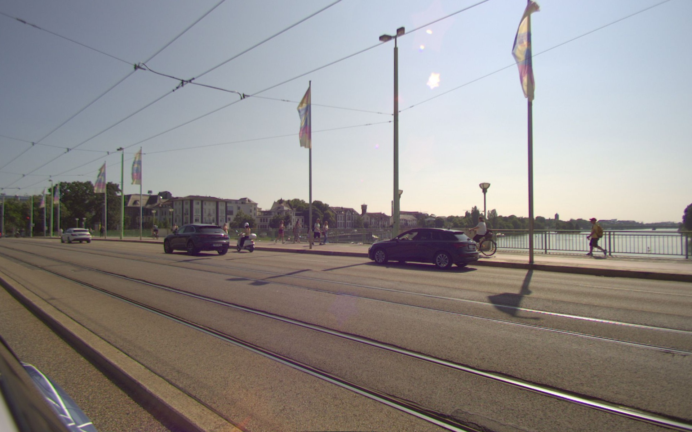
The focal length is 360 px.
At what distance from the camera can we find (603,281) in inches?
376

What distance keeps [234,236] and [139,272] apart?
6959mm

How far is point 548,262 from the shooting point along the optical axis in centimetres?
1303

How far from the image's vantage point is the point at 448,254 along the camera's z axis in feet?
40.1

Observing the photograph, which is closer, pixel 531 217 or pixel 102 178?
pixel 531 217

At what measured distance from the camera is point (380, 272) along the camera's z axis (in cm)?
1147

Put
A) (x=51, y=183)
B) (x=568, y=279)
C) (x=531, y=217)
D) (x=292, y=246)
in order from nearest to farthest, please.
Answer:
(x=568, y=279), (x=531, y=217), (x=292, y=246), (x=51, y=183)

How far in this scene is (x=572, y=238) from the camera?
1642 cm

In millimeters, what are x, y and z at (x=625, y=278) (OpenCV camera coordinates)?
(8532, 1843, 10775)

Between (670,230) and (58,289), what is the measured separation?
2027 cm

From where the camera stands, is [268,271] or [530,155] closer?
[268,271]

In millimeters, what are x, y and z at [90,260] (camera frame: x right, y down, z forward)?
(-10600, 1864, 15247)

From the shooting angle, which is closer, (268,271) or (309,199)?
(268,271)

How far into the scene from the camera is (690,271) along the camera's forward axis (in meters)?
10.4

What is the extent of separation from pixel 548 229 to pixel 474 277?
30.4ft

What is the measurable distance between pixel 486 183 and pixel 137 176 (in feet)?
117

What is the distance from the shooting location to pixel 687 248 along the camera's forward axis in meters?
14.1

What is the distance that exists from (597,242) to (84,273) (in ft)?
63.3

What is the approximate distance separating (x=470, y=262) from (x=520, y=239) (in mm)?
7856

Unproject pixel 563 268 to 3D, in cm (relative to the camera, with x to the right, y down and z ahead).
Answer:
(758, 178, 1221)

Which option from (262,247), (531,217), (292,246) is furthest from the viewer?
(292,246)

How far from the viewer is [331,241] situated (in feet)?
86.3

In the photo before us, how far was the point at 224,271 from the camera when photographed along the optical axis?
10.8 m
